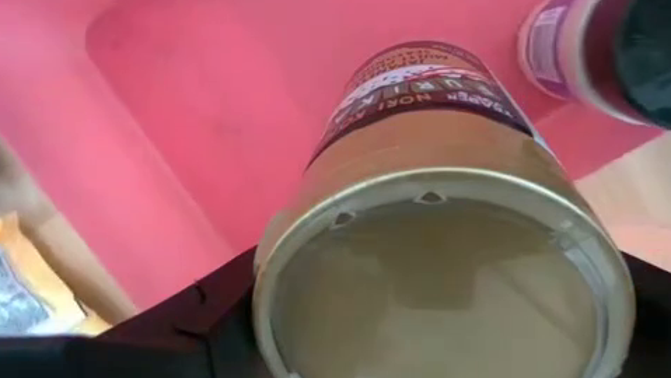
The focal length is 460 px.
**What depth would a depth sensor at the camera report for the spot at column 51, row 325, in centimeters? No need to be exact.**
27

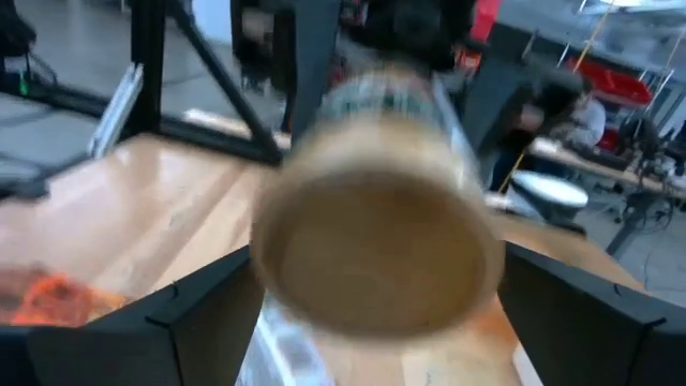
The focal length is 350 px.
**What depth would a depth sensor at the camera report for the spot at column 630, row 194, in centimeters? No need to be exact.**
246

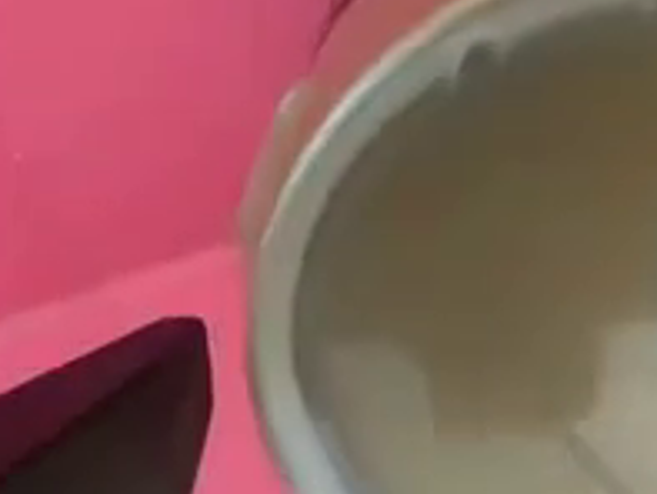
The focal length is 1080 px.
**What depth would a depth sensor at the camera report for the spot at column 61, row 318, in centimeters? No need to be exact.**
21

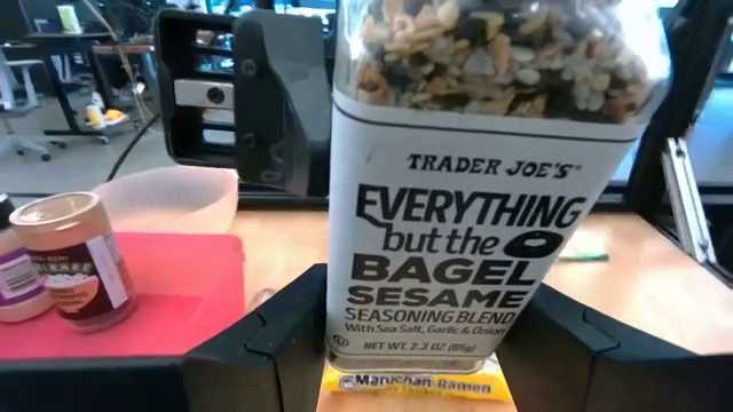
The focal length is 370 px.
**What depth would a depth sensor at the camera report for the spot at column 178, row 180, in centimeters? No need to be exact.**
50

